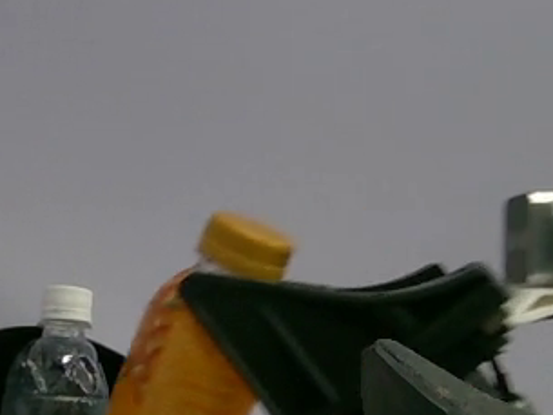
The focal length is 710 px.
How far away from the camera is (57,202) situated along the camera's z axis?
2.555 feet

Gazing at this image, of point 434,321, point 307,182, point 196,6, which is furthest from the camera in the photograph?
point 307,182

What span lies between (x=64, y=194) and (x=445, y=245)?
0.423 m

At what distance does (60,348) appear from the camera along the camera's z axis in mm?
385

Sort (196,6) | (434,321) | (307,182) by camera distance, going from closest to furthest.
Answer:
(434,321) < (196,6) < (307,182)

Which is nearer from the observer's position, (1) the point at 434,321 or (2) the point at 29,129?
(1) the point at 434,321

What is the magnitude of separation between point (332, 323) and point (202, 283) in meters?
0.054

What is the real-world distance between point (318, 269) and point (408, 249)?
0.330 ft

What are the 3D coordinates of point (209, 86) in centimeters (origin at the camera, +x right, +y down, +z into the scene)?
(-7.1, -12.4, 74.5)

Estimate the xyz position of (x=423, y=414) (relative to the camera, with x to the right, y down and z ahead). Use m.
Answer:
(0.024, 0.034, 0.116)

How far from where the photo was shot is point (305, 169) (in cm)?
77.2

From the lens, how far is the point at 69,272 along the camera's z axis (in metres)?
0.803

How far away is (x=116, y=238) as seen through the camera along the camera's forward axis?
793mm

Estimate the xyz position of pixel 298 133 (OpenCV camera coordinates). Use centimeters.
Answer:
(2.1, -7.6, 76.1)

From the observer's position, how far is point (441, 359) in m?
0.274

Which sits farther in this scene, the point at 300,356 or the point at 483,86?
the point at 483,86

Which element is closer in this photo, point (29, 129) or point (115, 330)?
point (29, 129)

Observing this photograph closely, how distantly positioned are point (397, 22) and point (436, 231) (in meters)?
0.222

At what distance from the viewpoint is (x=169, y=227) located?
2.588 feet

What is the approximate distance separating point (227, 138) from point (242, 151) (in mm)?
20

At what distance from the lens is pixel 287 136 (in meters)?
0.761

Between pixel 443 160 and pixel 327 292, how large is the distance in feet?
1.702

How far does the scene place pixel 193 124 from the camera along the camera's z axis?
0.756 m
